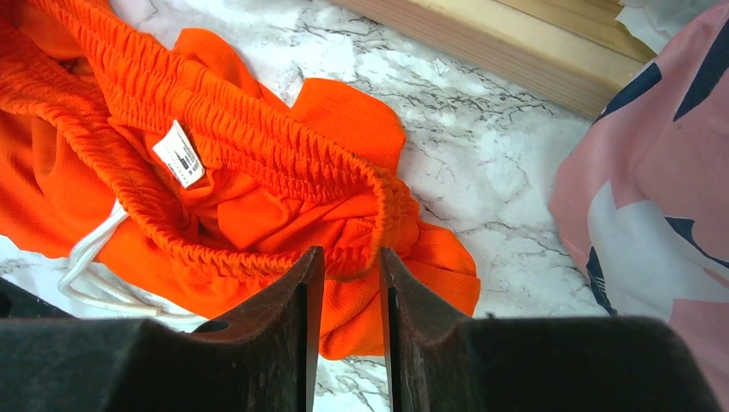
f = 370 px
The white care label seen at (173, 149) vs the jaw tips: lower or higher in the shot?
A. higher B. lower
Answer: A. higher
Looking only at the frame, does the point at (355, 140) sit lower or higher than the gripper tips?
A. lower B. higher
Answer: B. higher
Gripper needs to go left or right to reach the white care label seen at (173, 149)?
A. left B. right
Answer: A. left
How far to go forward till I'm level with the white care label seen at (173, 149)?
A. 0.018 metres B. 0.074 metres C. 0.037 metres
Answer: B. 0.074 metres
